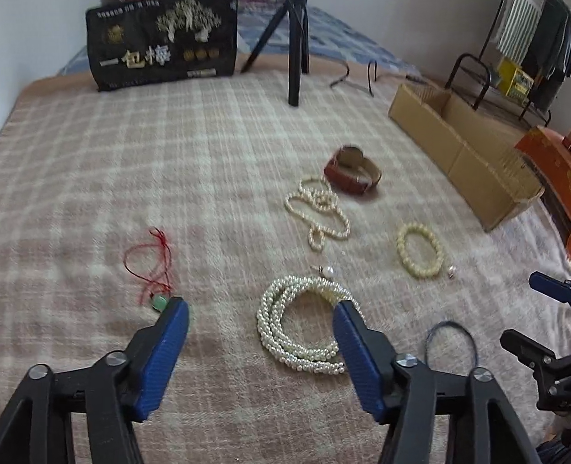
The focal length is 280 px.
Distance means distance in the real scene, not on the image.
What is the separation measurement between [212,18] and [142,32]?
0.355ft

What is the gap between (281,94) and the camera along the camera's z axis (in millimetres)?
392

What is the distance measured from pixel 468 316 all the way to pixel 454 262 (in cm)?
6.0

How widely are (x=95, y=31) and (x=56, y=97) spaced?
13.6 centimetres

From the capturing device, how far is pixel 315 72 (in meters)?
0.472

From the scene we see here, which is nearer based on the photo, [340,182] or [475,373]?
[475,373]

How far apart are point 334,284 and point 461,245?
0.587 feet

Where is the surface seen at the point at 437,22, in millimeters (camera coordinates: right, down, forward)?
(1136, -1472, 1371)

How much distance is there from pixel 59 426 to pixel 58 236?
0.206 m

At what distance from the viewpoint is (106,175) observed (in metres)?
0.238

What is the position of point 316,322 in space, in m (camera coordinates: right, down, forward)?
(0.024, 0.067, 0.200)

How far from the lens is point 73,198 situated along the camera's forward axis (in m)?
0.213

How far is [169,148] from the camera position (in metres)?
0.277

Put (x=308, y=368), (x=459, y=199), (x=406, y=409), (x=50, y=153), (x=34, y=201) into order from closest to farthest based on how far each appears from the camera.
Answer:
(x=406, y=409) < (x=308, y=368) < (x=34, y=201) < (x=50, y=153) < (x=459, y=199)

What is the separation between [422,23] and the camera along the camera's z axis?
1380 mm

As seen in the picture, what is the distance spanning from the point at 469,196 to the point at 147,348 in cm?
38.4

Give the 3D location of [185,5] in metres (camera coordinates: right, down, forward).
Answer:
(-0.135, -0.331, 0.291)

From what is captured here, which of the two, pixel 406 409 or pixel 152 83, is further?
pixel 152 83

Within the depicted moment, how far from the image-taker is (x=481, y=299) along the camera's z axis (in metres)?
0.240

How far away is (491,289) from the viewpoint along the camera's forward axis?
250mm

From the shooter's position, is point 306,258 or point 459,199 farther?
point 459,199

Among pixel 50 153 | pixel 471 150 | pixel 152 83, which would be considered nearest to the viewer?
pixel 50 153

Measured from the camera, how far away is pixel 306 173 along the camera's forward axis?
29.0 centimetres
